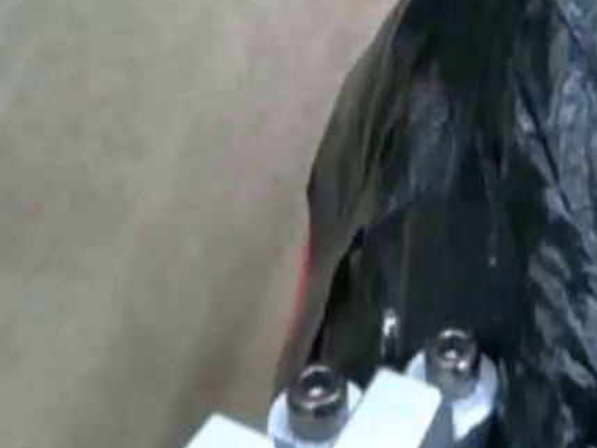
When point (18, 116) and point (304, 3) are compared by distance to the camera, the closer is point (18, 116).
Seen from the camera, point (206, 98) lies at a depth of 46.0 centimetres.
From the lens, point (142, 292) is about 41.9 centimetres away.
From the look of it, point (25, 177) is 42.0 centimetres from the camera.
